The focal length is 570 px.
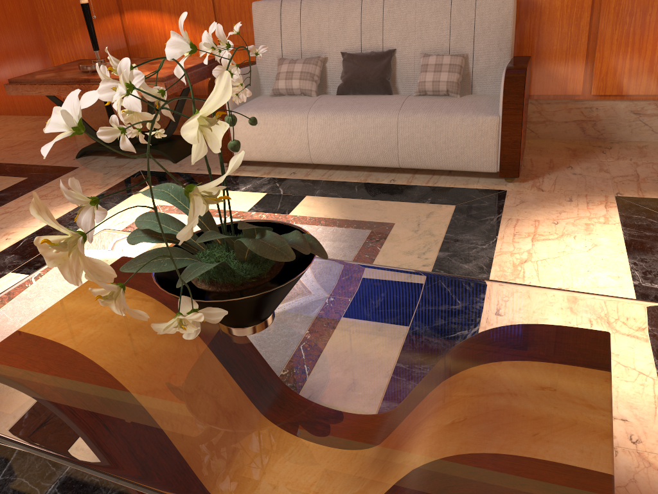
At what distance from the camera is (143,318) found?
0.78m

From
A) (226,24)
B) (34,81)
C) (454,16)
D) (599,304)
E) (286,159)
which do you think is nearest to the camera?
(599,304)

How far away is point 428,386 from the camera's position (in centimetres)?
100

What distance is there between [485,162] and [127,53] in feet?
9.44

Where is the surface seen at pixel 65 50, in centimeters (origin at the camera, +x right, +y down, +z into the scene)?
(-209, -138, 452)

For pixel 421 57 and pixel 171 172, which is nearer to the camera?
pixel 421 57

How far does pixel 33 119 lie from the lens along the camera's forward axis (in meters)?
5.31

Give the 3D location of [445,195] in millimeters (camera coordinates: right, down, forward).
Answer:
(602, -146, 2939)

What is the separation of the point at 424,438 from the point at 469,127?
228cm

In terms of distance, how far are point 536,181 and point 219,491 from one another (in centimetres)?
259

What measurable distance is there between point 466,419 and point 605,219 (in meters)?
1.95

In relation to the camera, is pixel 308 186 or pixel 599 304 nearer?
pixel 599 304

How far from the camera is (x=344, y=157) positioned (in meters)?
3.26

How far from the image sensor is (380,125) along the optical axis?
3103 millimetres

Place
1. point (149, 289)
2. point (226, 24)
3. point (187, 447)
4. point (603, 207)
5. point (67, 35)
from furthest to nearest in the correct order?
point (67, 35) → point (226, 24) → point (603, 207) → point (149, 289) → point (187, 447)

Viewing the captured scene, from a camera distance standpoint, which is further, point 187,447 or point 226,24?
point 226,24

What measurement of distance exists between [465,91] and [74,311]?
2.55m

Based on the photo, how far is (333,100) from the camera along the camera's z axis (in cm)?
332

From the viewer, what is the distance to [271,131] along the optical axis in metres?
3.35

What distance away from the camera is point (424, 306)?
1220 mm

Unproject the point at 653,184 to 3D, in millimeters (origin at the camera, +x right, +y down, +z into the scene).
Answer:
(1619, -196, 2844)

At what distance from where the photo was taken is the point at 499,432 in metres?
0.90

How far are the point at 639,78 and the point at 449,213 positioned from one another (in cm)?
150
